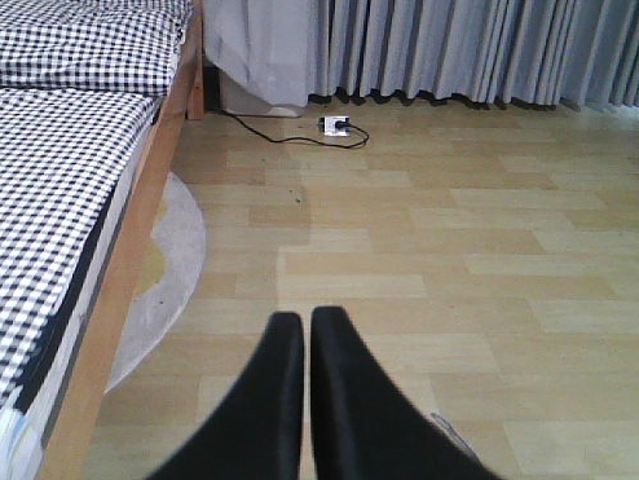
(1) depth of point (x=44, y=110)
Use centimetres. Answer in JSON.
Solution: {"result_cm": 126.0}
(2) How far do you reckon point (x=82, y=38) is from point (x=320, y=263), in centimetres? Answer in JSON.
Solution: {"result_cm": 81.2}
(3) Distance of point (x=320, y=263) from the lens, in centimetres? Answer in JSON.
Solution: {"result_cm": 173.4}
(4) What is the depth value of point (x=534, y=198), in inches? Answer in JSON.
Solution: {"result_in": 83.4}
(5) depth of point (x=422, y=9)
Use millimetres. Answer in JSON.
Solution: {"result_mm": 2491}
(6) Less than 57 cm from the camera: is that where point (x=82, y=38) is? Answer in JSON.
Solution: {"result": false}
